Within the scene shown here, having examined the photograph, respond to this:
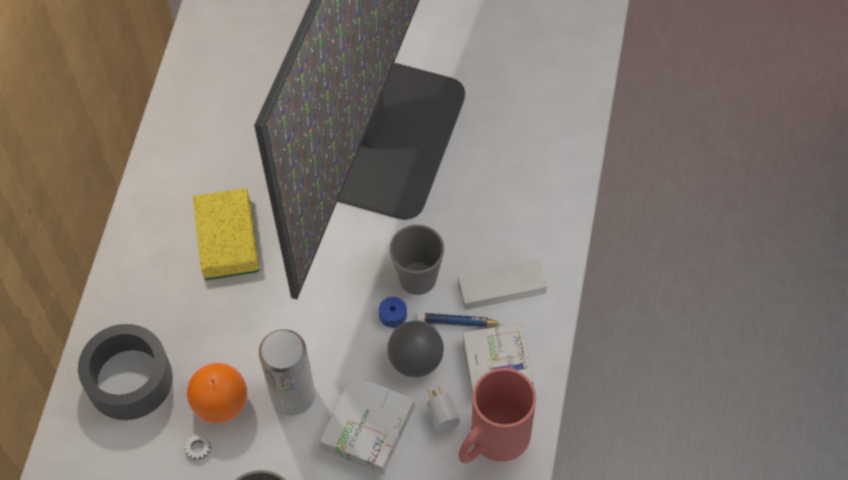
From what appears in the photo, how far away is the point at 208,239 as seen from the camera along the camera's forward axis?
1.797 metres

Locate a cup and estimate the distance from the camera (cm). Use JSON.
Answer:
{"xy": [417, 257], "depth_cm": 180.1}

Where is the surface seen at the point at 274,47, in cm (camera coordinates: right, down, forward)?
(-20.0, -25.8, 196.9)

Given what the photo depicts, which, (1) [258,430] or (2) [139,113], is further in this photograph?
(2) [139,113]

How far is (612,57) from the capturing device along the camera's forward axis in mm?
1954

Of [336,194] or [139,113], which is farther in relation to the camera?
[139,113]

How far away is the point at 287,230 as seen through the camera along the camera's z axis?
154.9 centimetres

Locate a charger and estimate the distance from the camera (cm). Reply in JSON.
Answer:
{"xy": [442, 411], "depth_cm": 168.2}

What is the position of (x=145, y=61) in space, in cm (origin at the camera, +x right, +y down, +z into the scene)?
(-47.2, -30.2, 249.2)

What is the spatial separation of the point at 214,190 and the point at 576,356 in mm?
823

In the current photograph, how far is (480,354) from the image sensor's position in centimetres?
172.4

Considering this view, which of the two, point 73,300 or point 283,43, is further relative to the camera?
point 73,300

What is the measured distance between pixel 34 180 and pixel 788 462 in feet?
4.096

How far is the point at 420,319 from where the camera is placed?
5.791 ft

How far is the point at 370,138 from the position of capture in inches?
73.30

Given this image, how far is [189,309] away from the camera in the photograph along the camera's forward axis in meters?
1.788

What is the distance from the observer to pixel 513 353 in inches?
67.89

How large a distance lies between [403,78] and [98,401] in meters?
0.581

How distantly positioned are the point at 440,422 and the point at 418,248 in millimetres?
226
